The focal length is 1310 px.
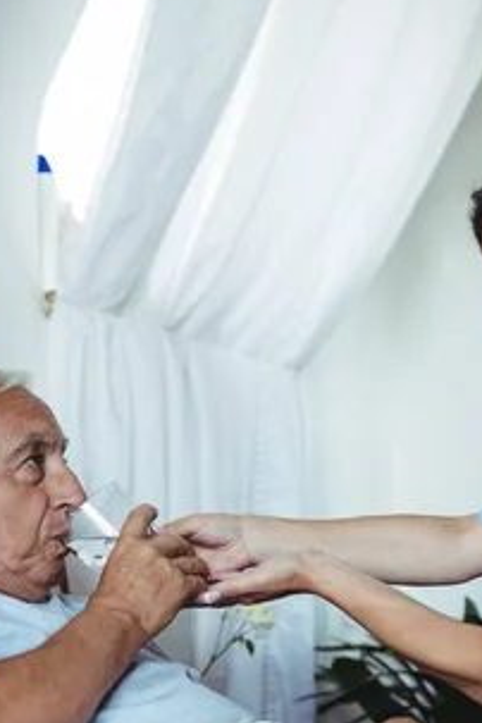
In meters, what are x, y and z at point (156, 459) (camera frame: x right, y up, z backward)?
(-0.15, -0.17, -2.33)

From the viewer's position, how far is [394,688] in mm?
2738

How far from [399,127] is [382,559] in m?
1.08

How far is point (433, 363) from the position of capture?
3.36 m

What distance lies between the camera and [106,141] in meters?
2.21

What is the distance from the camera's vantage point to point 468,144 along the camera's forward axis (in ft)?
11.1

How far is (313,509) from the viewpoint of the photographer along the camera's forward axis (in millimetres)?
2936

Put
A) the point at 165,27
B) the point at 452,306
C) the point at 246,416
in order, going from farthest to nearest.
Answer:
1. the point at 452,306
2. the point at 246,416
3. the point at 165,27

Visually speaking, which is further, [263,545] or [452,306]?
[452,306]

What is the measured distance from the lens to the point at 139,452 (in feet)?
7.54

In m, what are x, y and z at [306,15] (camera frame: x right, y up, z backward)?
(0.12, 0.62, -2.45)

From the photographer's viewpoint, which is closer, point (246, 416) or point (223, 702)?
point (223, 702)

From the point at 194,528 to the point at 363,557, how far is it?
0.31 m

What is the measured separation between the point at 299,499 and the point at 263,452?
0.13 meters

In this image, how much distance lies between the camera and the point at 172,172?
2.27 m

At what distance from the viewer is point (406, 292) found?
3409 mm

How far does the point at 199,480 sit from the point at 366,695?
66 cm

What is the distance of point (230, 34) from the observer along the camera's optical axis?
2.23 meters

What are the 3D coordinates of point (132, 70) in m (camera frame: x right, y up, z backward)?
(-0.17, 0.47, -2.17)

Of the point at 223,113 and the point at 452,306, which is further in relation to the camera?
the point at 452,306

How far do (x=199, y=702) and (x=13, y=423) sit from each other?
40 centimetres

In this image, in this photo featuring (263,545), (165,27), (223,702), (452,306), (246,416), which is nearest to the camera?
(223,702)

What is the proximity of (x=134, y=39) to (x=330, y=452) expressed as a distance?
1159mm
